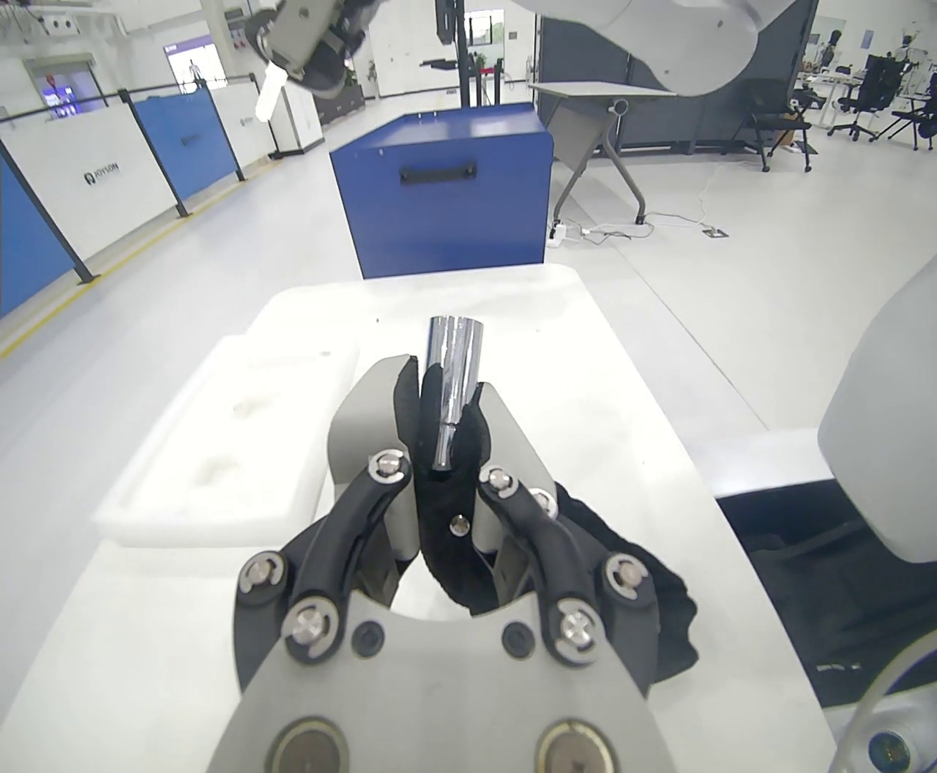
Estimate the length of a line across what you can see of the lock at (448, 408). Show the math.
Physical size ≈ 5.4 cm
Edges: (442, 471), (457, 316)
Apparent size = √((457 - 442)² + (471 - 316)²) = 156 px
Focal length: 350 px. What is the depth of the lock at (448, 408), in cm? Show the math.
Depth = focal length × physical size / apparent size = 350 × 5.4 / 156 = 12.1 cm
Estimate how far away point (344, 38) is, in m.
0.201
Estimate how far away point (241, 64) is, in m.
4.365
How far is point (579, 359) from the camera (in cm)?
47.0
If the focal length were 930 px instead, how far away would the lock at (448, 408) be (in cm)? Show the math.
Depth = focal length × physical size / apparent size = 930 × 5.4 / 156 = 32.2 cm
